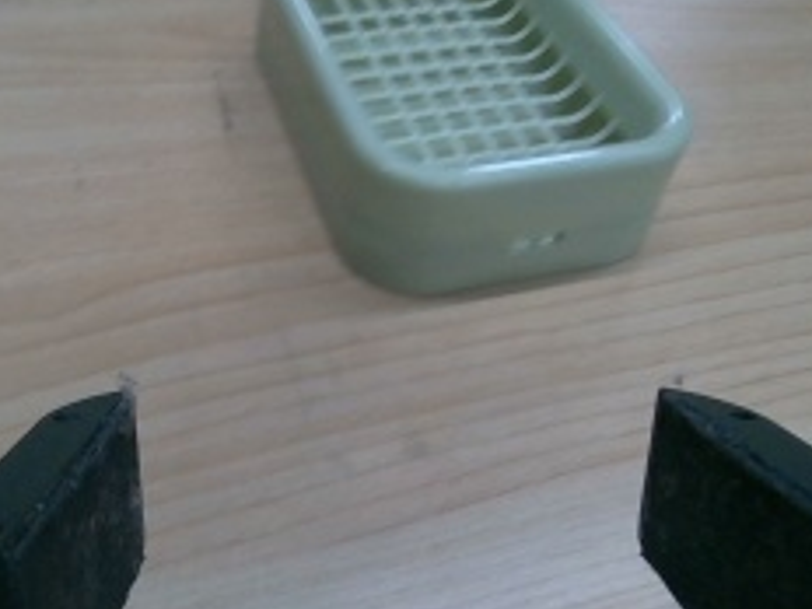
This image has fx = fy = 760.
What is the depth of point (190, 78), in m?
0.229
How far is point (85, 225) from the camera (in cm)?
19.1
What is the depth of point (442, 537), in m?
0.151
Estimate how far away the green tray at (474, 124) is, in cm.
18.9
